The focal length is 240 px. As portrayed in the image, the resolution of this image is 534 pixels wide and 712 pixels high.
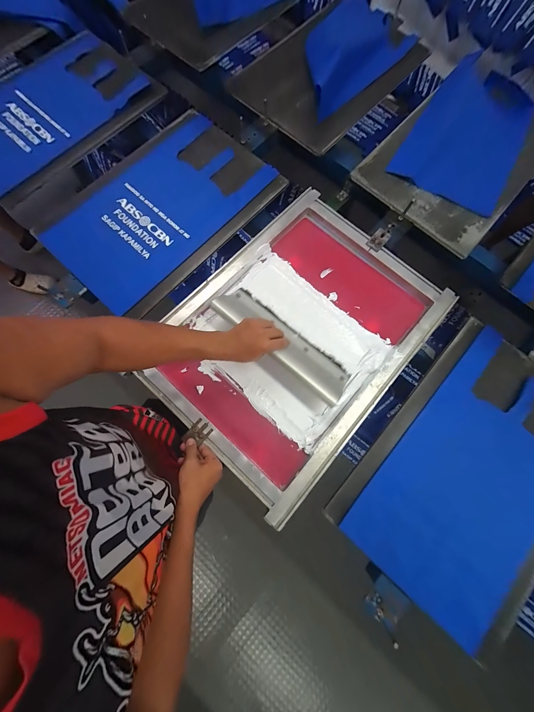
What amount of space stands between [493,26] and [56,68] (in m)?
2.121

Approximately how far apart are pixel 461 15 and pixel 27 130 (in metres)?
2.256

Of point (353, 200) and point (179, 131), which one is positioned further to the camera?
point (353, 200)

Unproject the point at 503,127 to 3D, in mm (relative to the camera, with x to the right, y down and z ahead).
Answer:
(749, -725, 768)

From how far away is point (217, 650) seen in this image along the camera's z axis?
111.6 cm

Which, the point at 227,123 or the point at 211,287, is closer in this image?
the point at 211,287

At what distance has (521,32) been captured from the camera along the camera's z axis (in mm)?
1235

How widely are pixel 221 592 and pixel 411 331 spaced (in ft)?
4.770

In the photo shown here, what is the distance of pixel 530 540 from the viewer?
48.3 cm

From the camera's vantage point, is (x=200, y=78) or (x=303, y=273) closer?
(x=303, y=273)

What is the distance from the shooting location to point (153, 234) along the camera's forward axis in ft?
2.164

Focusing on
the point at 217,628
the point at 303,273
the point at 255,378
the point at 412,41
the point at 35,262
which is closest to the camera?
the point at 255,378

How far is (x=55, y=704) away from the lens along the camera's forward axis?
0.488 ft

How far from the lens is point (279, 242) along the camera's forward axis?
2.131 ft

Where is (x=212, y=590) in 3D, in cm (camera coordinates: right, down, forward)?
(-26.6, 113.9, 117.4)

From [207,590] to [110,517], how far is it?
1361mm

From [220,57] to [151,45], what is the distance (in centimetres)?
23.2

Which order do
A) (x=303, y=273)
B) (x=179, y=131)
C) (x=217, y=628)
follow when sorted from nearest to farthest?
1. (x=303, y=273)
2. (x=179, y=131)
3. (x=217, y=628)

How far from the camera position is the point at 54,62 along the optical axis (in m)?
0.791

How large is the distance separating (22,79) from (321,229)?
3.635 feet

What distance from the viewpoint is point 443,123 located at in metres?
0.708

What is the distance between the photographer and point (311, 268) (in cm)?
63.4

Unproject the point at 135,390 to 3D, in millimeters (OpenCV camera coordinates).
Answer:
(-567, 150, 1044)
